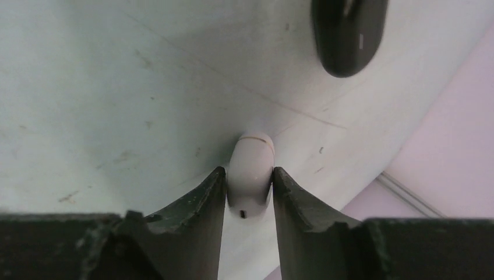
the white earbud at <251, 165> left-right offset:
2 mm to the right
the white earbud at <251, 165> range from camera:
128 mm
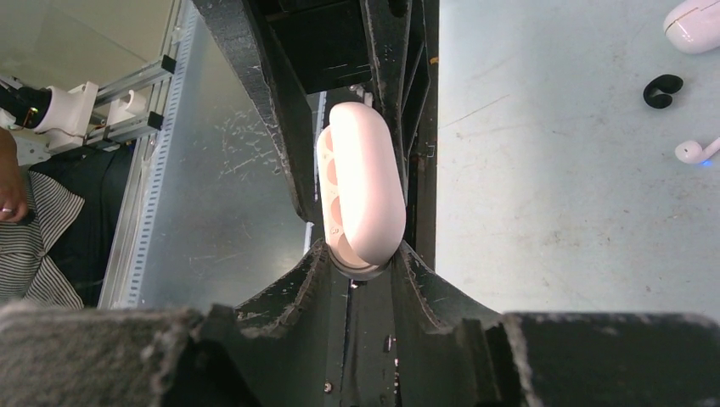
the stray white earbud at <691, 154> left-right offset:
245 mm to the right
the stray white earbud at <691, 154> range from camera:
269 mm
